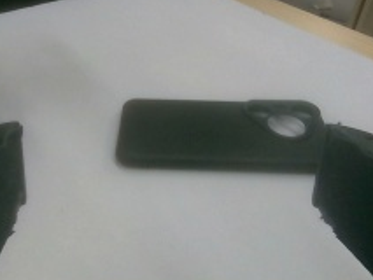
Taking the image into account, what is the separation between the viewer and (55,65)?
38.1 cm

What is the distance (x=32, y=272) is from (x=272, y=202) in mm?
159

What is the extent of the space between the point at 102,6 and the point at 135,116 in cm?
25.9

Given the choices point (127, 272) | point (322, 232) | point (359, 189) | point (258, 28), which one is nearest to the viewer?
point (359, 189)

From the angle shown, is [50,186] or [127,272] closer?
[127,272]

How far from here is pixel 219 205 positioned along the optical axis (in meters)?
0.261

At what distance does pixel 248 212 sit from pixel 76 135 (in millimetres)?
146

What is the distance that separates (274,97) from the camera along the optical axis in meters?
0.365

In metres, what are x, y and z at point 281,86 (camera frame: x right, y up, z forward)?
(0.089, 0.052, 0.380)

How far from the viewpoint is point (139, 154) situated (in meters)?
0.279

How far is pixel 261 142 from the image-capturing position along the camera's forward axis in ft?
0.980

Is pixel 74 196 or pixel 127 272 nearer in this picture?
pixel 127 272

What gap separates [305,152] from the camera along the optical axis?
293 mm

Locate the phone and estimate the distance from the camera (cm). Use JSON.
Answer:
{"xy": [219, 135], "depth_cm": 30.2}

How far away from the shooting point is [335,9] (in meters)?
2.079

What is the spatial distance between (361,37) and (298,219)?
13.79 inches

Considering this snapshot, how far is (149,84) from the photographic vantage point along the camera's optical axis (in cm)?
36.7

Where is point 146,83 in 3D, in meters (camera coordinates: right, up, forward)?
(-0.040, 0.056, 0.368)
